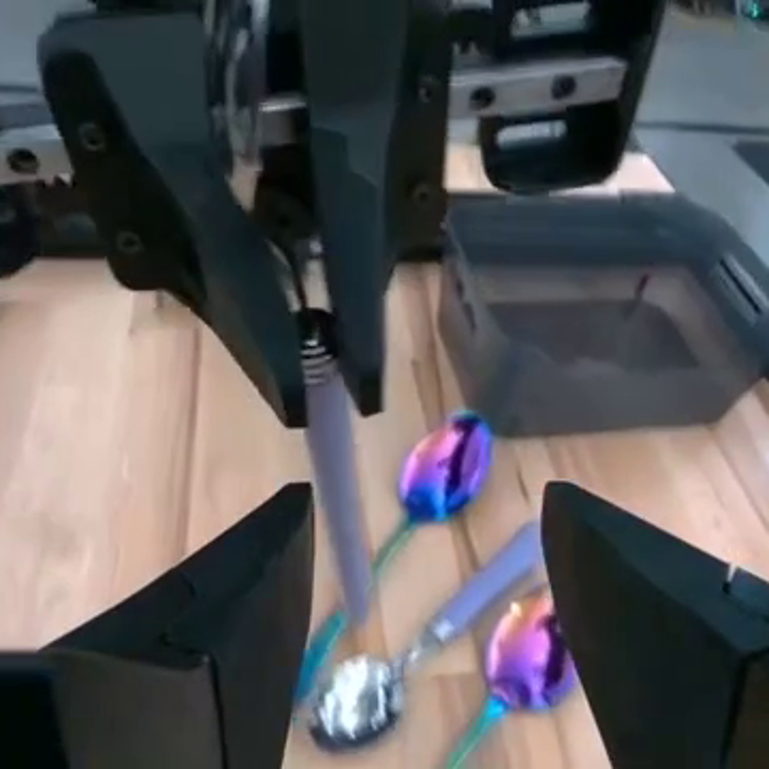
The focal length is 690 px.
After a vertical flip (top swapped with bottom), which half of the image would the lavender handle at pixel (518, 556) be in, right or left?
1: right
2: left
1: right

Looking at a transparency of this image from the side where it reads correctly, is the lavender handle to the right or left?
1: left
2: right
2: right

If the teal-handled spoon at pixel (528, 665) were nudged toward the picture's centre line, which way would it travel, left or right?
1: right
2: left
2: left

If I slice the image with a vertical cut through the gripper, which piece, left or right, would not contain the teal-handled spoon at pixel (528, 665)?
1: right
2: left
2: left

